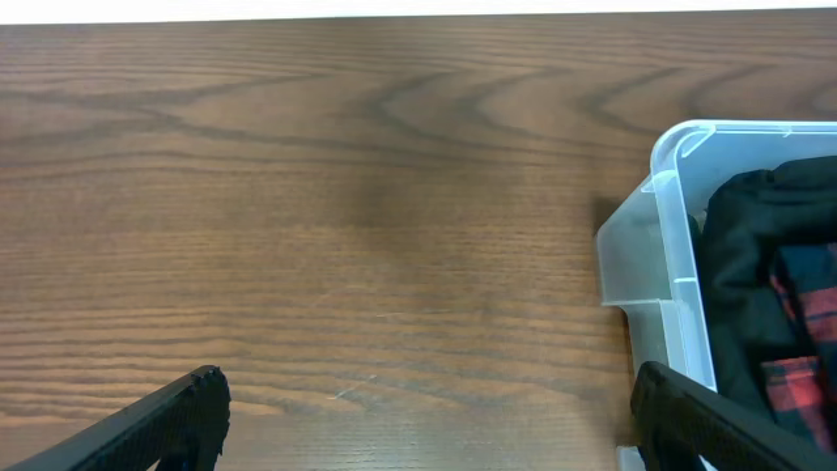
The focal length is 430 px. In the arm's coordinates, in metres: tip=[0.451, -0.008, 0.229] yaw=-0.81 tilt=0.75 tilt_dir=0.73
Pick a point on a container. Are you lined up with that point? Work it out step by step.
Container: at (704, 151)
Where the gripper would land if lowered vertically: (409, 372)
Error right in the image ≈ 0.164 m
Error up in the image ≈ 0.123 m
Image right, in the arm's axes = (cos(yaw), sin(yaw)) = (cos(-0.81), sin(-0.81)) = (0.689, -0.724)
Image up, in the arm's axes = (-sin(yaw), cos(yaw)) = (0.724, 0.689)
Move = error right × image right + error up × image up = 0.164 × (0.689, -0.724) + 0.123 × (0.724, 0.689) = (0.202, -0.034) m
Goal = tip + move = (0.451, -0.008) + (0.202, -0.034) = (0.653, -0.042) m
Length of the move = √(0.202² + (-0.034)²) = 0.205 m
Lined up (within 0.02 m)? 0.205 ≥ 0.02, so no
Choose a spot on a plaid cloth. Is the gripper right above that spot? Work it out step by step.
Plaid cloth: at (801, 378)
Where the gripper would land if lowered vertically: (409, 372)
Error right in the image ≈ 0.203 m
Error up in the image ≈ 0.000 m
Image right, in the arm's axes = (cos(yaw), sin(yaw)) = (cos(-0.81), sin(-0.81)) = (0.689, -0.724)
Image up, in the arm's axes = (-sin(yaw), cos(yaw)) = (0.724, 0.689)
Move = error right × image right + error up × image up = 0.203 × (0.689, -0.724) + 0.000 × (0.724, 0.689) = (0.140, -0.147) m
Goal = tip + move = (0.451, -0.008) + (0.140, -0.147) = (0.591, -0.155) m
Length of the move = √(0.140² + (-0.147)²) = 0.203 m
Lined up (within 0.02 m)? 0.203 ≥ 0.02, so no
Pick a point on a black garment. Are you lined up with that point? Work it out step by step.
Black garment: at (772, 209)
Where the gripper would land if lowered vertically: (409, 372)
Error right in the image ≈ 0.219 m
Error up in the image ≈ 0.098 m
Image right, in the arm's axes = (cos(yaw), sin(yaw)) = (cos(-0.81), sin(-0.81)) = (0.689, -0.724)
Image up, in the arm's axes = (-sin(yaw), cos(yaw)) = (0.724, 0.689)
Move = error right × image right + error up × image up = 0.219 × (0.689, -0.724) + 0.098 × (0.724, 0.689) = (0.222, -0.091) m
Goal = tip + move = (0.451, -0.008) + (0.222, -0.091) = (0.673, -0.099) m
Length of the move = √(0.222² + (-0.091)²) = 0.240 m
Lined up (within 0.02 m)? 0.240 ≥ 0.02, so no
